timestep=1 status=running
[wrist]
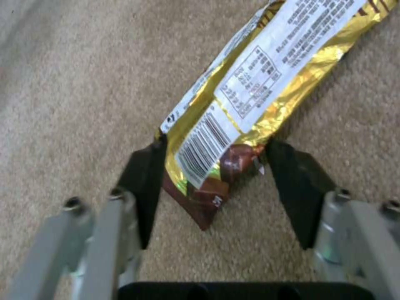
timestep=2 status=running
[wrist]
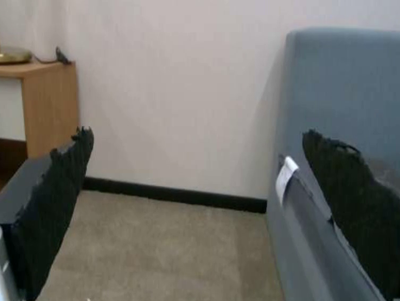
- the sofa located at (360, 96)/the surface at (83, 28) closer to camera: the sofa located at (360, 96)
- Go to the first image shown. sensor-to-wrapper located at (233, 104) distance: 133 mm
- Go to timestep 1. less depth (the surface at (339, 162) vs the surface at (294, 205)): the surface at (294, 205)
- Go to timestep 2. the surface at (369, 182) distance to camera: 89 mm
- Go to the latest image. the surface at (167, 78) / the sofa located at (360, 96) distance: 669 mm
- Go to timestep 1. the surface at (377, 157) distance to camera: 112 mm
